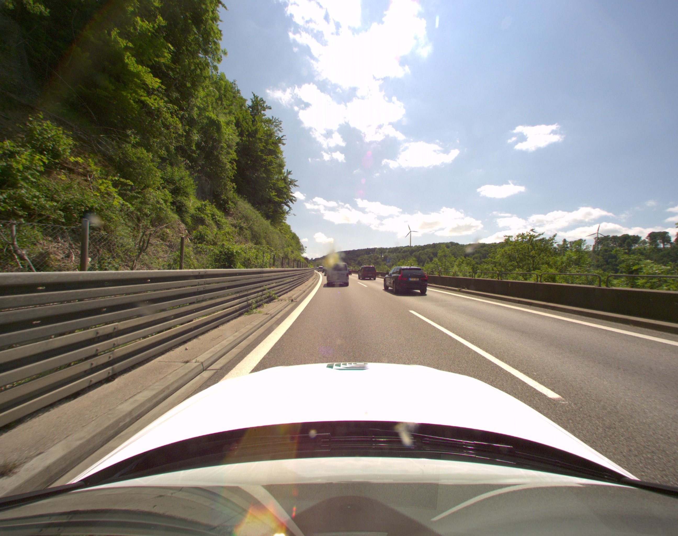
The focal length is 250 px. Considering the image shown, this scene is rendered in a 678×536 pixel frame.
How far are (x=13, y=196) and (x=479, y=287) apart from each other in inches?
714

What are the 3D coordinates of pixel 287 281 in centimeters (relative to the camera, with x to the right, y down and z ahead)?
(-312, 84, 1414)

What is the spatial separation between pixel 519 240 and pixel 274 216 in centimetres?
3471

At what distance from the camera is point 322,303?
10912mm

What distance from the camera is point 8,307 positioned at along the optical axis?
7.15ft

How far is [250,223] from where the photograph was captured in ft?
74.3

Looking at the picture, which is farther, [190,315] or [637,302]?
[637,302]

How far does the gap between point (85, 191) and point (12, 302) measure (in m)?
7.09

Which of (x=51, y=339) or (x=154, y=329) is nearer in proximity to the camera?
(x=51, y=339)

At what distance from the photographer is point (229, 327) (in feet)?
19.8

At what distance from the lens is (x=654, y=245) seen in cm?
1421

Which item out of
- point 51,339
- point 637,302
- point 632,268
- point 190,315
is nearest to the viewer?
point 51,339

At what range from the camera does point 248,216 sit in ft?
75.8

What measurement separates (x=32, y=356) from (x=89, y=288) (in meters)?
0.75

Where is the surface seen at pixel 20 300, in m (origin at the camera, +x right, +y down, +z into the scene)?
(-2.85, 0.29, 2.24)

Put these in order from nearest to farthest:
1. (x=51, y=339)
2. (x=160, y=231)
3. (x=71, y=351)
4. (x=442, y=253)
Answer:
(x=51, y=339)
(x=71, y=351)
(x=160, y=231)
(x=442, y=253)

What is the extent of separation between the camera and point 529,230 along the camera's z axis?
25525 mm

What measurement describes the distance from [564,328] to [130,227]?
14.7 meters

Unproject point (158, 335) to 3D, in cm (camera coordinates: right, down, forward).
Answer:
(-287, 106, 393)

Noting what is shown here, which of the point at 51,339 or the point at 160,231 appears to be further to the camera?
the point at 160,231

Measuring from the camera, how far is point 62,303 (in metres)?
2.56

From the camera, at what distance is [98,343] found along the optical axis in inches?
118

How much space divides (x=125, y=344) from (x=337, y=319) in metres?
4.93
